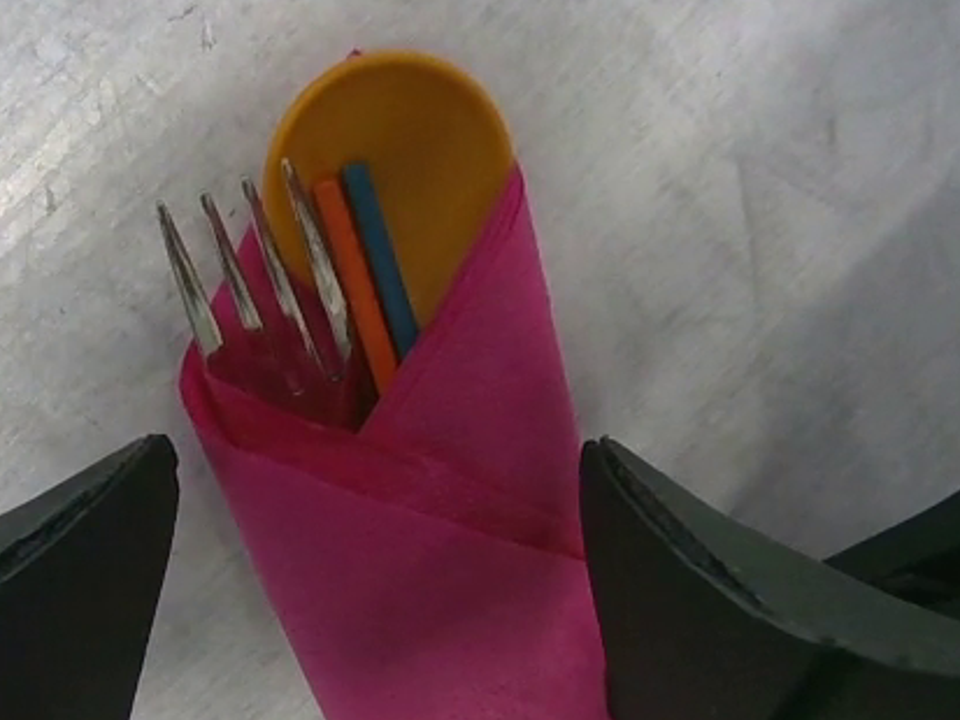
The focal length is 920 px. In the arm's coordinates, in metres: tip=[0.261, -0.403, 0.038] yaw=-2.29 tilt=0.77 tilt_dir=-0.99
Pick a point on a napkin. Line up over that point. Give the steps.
Napkin: at (412, 540)
Going straight down, the gripper lands at: (374, 449)
Offset right in the picture ≈ 0.006 m
Offset up in the picture ≈ -0.016 m
Picture right, in the arm's axes = (cos(yaw), sin(yaw)) = (cos(-2.29), sin(-2.29)) = (-0.659, -0.752)
Picture up, in the arm's axes = (-sin(yaw), cos(yaw)) = (0.752, -0.659)
Move = offset right * picture right + offset up * picture up = 0.006 * (-0.659, -0.752) + (-0.016) * (0.752, -0.659) = (-0.016, 0.006) m
Goal = tip + move = (0.261, -0.403) + (-0.016, 0.006) = (0.245, -0.397) m
Distance to move = sqrt((-0.016)^2 + 0.006^2) = 0.017 m
Lined up before the move (within 0.02 m)? 0.017 < 0.02, so yes
